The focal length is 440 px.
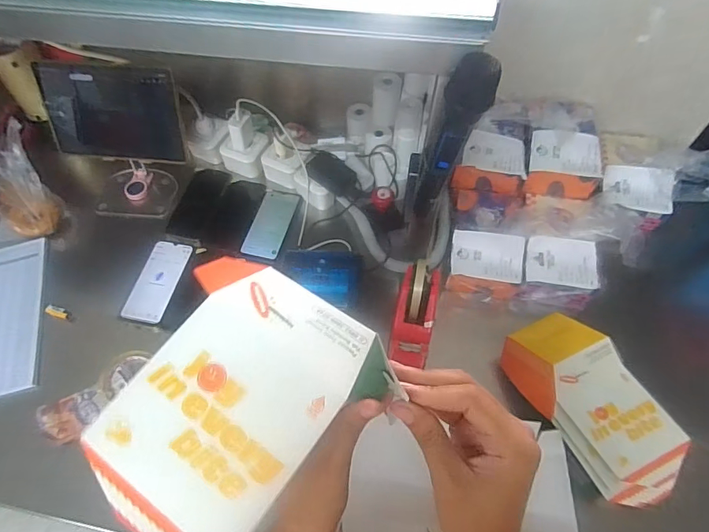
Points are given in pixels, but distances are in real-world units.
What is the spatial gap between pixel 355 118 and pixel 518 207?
347mm

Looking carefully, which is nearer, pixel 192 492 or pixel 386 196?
pixel 192 492

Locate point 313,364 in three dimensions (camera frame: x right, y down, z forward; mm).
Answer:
(-26, 60, 265)

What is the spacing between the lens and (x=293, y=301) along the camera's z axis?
0.948ft

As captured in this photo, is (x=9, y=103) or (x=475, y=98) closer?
(x=475, y=98)

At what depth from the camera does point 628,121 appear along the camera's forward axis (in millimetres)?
839

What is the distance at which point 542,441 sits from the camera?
0.593 meters

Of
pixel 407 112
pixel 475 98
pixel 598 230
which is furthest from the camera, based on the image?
pixel 407 112

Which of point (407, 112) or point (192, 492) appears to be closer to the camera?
point (192, 492)

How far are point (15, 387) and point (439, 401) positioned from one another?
0.700 metres

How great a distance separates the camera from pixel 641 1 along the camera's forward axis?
2.313 feet

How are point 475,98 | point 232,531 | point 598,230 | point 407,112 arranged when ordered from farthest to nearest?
1. point 407,112
2. point 598,230
3. point 475,98
4. point 232,531

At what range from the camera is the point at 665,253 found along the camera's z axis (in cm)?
91.0

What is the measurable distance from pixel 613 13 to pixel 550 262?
0.397 metres

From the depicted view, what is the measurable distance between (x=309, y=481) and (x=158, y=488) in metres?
0.091

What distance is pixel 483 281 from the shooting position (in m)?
0.720

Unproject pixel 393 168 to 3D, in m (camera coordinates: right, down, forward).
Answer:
(0.067, -0.175, 0.819)

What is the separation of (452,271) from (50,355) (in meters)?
0.669

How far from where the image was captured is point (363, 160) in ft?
2.880

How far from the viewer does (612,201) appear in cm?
76.0

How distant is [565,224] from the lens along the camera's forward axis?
0.769 metres

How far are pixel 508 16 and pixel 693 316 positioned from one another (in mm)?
669

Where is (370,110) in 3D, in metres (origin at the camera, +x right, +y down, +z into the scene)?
(0.027, -0.294, 0.856)
